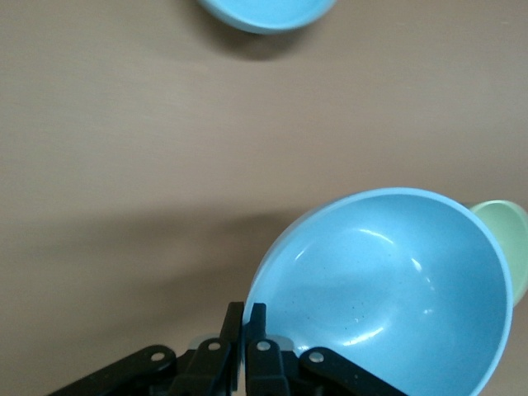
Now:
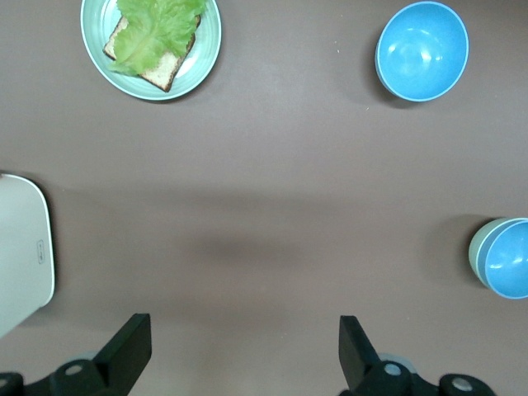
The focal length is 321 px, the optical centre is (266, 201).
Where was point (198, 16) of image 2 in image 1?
out of view
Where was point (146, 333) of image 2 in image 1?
on the gripper
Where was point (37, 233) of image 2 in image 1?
out of view
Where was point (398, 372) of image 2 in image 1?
on the gripper
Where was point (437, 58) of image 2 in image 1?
out of view
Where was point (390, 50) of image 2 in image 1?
out of view
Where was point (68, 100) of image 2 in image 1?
out of view
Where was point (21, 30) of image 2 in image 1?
out of view
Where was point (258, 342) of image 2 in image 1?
out of view
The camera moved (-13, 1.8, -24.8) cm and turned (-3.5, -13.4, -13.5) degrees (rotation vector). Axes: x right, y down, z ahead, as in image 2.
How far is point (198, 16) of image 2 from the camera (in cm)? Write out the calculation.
In image 1: out of view, so can't triangulate
Estimated depth ≈ 46.4 cm
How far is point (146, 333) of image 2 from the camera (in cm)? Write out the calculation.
In image 1: it moves with the camera, so can't triangulate
Estimated depth ≈ 14.7 cm
